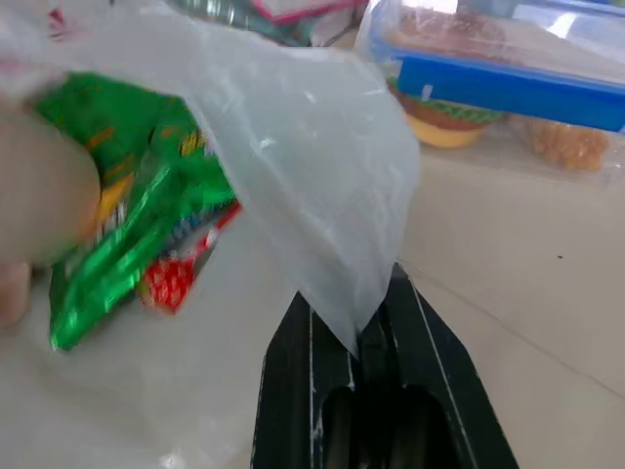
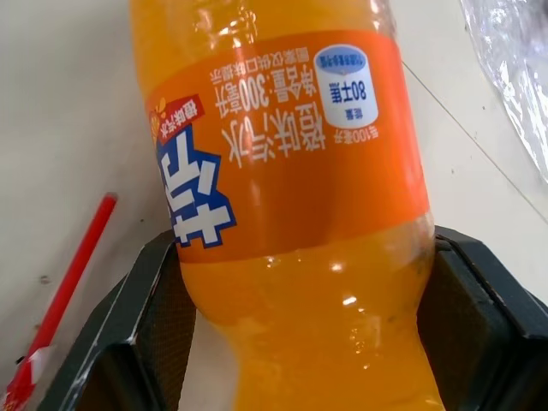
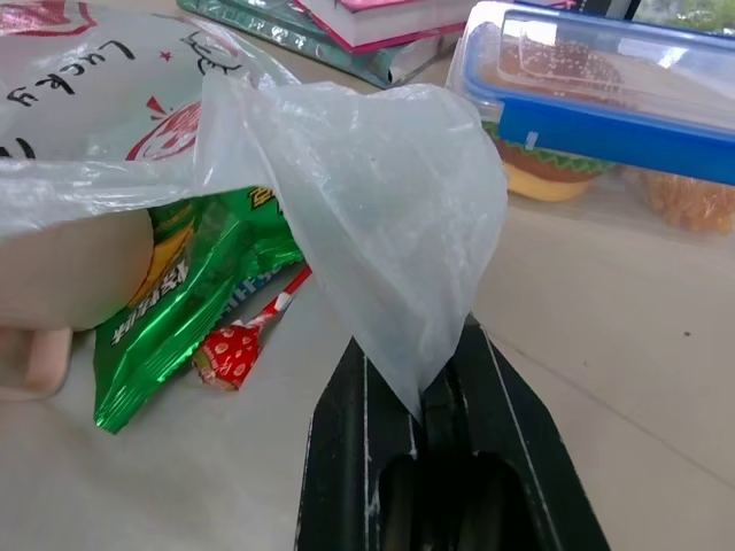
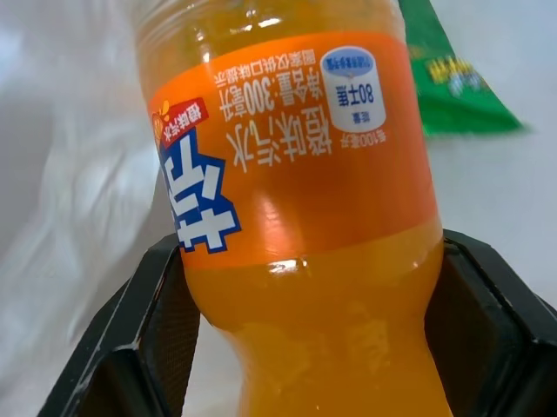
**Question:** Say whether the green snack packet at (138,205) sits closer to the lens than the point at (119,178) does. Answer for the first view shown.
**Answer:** yep

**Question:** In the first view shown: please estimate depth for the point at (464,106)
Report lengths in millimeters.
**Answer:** Looking through the camera, the point at (464,106) is about 240 millimetres away.

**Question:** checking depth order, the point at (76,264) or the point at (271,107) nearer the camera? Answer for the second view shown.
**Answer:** Depth-wise, of the point at (76,264) and the point at (271,107), the nearer is the point at (271,107).

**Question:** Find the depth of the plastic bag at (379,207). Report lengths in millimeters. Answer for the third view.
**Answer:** In camera coordinates, the plastic bag at (379,207) has a depth of 75 millimetres.

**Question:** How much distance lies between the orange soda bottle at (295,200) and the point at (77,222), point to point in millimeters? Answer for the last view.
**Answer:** The actual distance between the orange soda bottle at (295,200) and the point at (77,222) is close to 126 millimetres.

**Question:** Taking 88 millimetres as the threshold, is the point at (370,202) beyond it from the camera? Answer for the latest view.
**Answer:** nope

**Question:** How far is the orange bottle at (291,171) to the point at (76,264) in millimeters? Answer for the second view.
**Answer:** The distance of the orange bottle at (291,171) from the point at (76,264) is about 61 millimetres.

